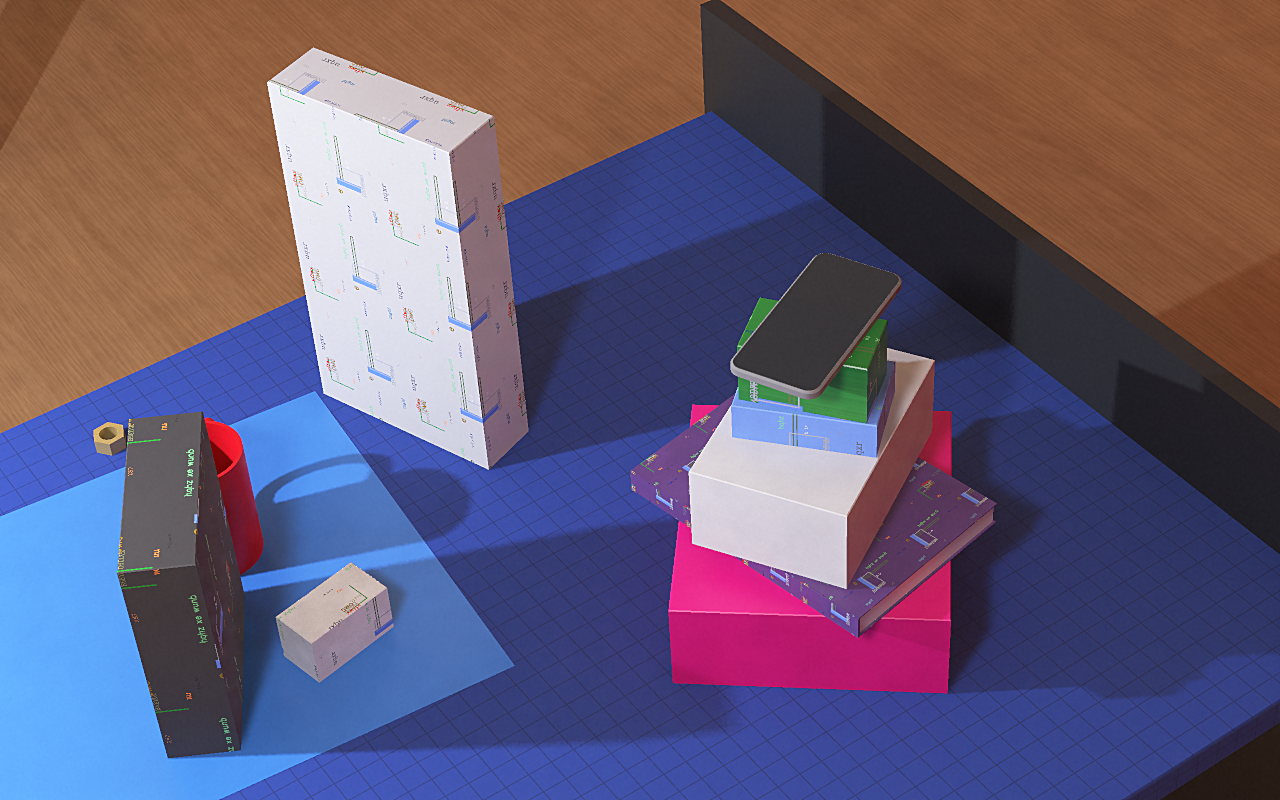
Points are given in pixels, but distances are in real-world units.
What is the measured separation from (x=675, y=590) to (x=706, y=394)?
0.325m

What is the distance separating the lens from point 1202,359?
2.009 m

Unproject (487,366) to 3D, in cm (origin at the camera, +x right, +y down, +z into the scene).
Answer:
(-12.6, -2.8, 206.5)

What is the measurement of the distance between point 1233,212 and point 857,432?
1.635 m

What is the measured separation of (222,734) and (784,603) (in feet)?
1.435

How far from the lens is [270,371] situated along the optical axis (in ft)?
7.342

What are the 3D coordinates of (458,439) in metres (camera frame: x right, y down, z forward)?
(-0.154, 0.034, 2.128)

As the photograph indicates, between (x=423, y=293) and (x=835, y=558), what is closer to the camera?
(x=835, y=558)

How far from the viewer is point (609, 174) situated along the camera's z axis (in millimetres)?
2429

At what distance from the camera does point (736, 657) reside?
191.2 centimetres

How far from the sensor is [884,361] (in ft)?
6.089

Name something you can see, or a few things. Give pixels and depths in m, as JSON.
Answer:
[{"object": "box", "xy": [335, 622], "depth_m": 1.941}]

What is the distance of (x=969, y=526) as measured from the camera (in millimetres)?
1905

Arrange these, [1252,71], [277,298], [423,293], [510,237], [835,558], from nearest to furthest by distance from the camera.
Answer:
[835,558]
[423,293]
[510,237]
[277,298]
[1252,71]

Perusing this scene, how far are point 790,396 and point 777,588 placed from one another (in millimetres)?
155

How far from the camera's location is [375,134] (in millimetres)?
1944

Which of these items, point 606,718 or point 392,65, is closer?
point 606,718

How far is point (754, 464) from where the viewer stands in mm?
1856
